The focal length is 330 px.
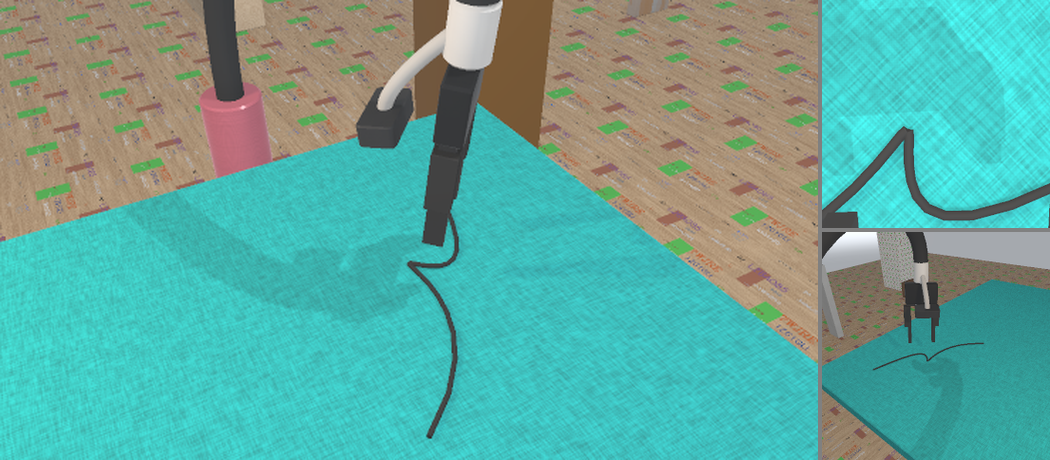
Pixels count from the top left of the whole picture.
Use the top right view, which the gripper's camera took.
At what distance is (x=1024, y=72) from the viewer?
0.566 feet

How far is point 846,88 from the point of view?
0.162 metres

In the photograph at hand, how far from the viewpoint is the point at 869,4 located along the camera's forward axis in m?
0.162

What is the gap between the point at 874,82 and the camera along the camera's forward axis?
0.163 meters

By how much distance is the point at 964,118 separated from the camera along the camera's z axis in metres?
0.170

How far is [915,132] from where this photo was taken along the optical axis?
0.167 meters

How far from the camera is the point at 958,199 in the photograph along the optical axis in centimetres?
17.1

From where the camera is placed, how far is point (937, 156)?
0.554ft
